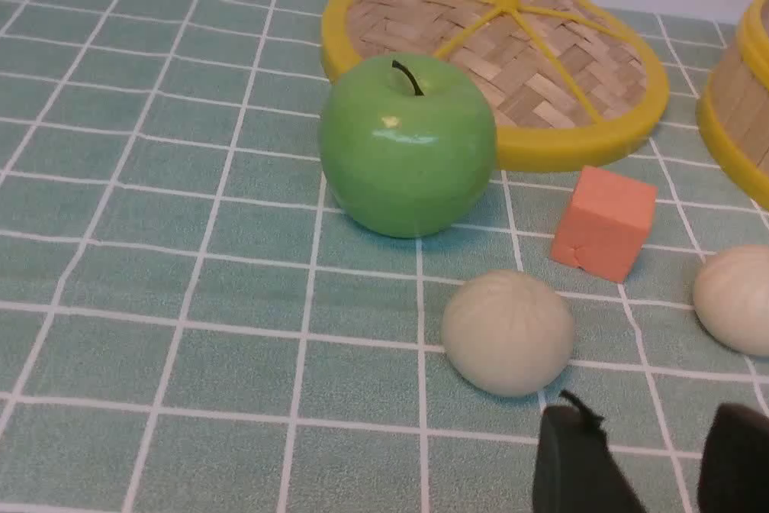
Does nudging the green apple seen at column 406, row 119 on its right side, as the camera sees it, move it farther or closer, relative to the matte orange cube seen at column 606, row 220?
Farther
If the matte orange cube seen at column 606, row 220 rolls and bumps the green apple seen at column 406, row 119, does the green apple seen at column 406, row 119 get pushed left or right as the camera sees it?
Left
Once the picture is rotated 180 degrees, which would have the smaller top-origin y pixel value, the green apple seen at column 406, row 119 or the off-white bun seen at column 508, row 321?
The off-white bun
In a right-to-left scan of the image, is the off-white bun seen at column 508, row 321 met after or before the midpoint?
Before
